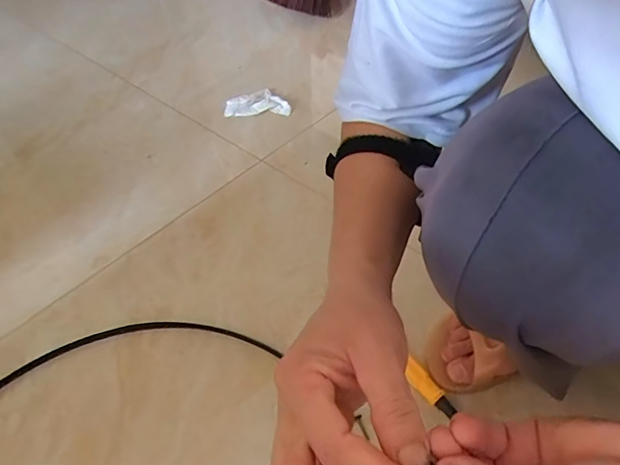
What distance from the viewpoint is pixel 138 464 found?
1.396 feet

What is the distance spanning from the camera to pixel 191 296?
0.549 metres

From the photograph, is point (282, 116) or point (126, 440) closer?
point (126, 440)

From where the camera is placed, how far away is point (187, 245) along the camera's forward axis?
60.7 centimetres

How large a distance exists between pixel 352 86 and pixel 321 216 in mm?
315

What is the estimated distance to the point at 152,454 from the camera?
431mm

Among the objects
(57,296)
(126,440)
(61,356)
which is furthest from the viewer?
(57,296)

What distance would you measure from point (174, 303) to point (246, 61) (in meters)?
0.598

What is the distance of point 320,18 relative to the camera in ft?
3.351

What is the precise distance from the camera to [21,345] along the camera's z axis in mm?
510

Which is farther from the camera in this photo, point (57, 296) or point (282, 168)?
point (282, 168)

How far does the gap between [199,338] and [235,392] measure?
3.12 inches

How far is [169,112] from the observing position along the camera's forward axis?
833 mm

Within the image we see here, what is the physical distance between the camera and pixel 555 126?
0.180 meters

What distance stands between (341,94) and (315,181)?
33.2 cm

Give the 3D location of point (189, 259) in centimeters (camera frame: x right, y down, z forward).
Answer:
(-16.2, 3.7, 59.1)

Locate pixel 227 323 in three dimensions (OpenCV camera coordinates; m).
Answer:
(-0.098, 0.108, 0.524)

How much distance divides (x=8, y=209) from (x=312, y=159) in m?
0.474

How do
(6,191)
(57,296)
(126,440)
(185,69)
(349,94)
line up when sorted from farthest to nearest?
(185,69)
(6,191)
(57,296)
(126,440)
(349,94)

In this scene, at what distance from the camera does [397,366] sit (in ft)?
0.680

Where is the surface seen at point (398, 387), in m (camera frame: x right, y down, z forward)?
(0.041, 0.071, 0.201)

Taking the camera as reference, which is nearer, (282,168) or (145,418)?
(145,418)

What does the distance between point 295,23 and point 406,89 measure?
823 mm
